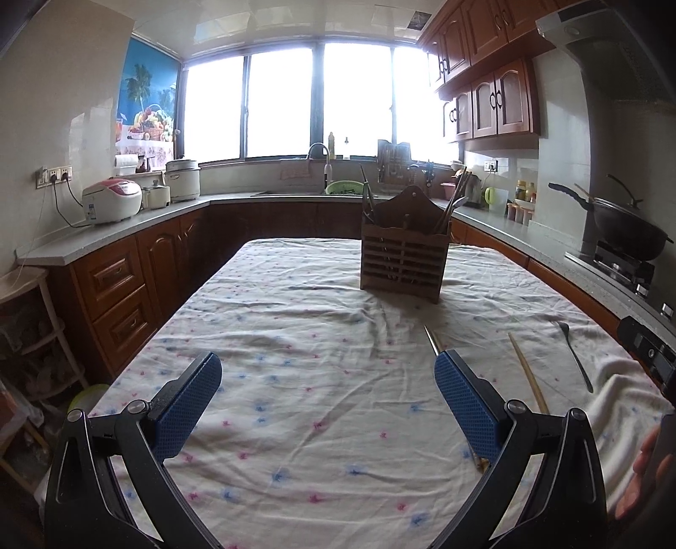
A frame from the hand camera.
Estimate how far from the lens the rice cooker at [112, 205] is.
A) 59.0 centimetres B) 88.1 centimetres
B
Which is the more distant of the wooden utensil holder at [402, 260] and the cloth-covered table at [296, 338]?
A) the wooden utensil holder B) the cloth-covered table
A
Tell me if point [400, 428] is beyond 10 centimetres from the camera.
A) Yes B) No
A
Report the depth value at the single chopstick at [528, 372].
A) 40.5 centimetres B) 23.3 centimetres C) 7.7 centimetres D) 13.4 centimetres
B
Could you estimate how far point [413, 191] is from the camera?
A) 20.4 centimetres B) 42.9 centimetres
B
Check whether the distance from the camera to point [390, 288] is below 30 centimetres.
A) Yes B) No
B
